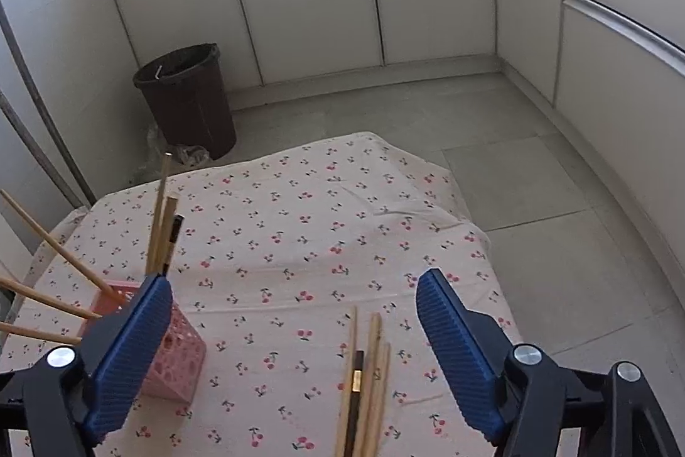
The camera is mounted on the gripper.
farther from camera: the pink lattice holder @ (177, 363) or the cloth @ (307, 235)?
Looks like the cloth.
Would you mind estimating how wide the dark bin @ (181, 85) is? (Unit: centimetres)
That'd be about 22.0 centimetres.
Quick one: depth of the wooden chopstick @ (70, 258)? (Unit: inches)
About 11.6 inches from the camera.
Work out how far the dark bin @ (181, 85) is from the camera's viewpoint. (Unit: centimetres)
96.3 centimetres, roughly.
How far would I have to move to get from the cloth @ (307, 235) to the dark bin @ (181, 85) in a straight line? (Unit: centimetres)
Looks like 67.6 centimetres.
